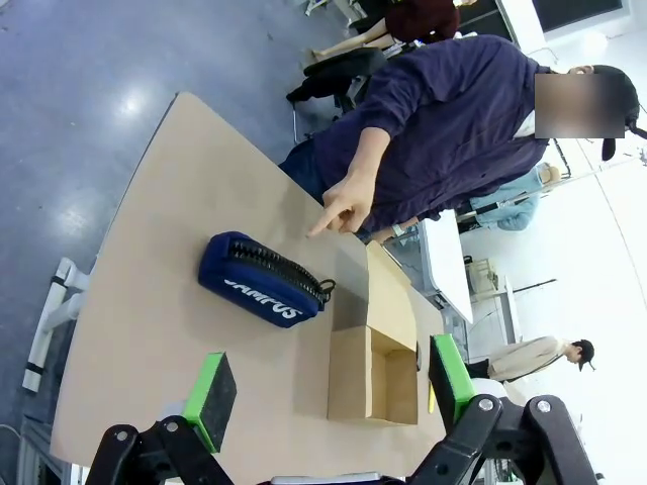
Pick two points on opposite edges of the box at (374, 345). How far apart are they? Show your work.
True size ≈ 41.2 cm
Edges: (372, 421), (379, 245)
Size in pixels = √((379 − 372)² + (421 − 245)²) = 176 px
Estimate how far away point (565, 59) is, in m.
3.374
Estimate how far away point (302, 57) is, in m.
2.982
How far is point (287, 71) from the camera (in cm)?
268.4
